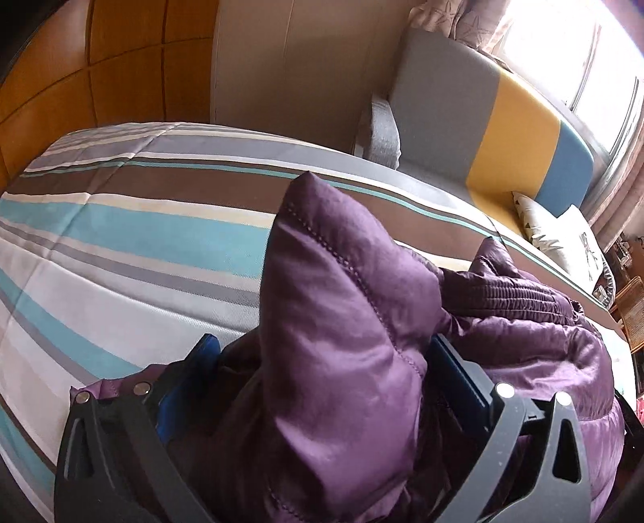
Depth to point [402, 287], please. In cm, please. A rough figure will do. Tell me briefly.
Somewhere near 9 centimeters.
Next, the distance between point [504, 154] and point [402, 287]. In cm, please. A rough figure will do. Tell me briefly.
Just about 91 centimeters.
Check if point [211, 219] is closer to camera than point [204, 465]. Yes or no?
no
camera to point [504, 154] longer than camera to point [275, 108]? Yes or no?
no
